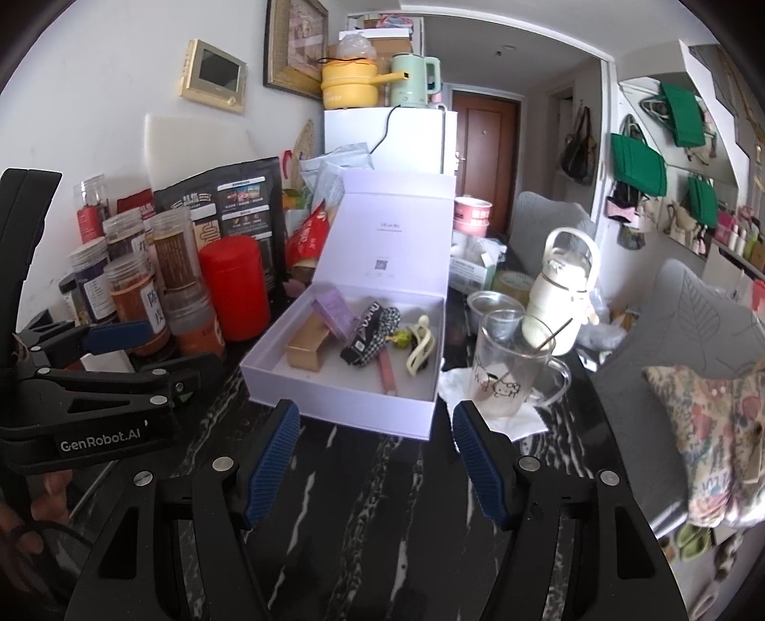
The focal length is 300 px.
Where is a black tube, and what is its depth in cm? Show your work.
Location: (365, 342)
Edge pixels: (356, 325), (385, 344)
Size in the image = √((385 − 356)² + (344 − 325)²) = 35 px
Physical size ≈ 4.6 cm
Distance from the camera = focal length × physical size / size in the image = 300 × 4.6 / 35 = 39.4 cm
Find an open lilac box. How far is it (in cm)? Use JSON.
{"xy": [335, 406], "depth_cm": 30.2}
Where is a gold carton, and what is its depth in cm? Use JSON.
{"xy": [309, 347], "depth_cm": 36.8}
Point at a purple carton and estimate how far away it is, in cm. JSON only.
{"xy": [335, 313], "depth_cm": 40.1}
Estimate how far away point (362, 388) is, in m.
0.358
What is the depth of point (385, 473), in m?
0.265
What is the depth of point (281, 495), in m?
0.238
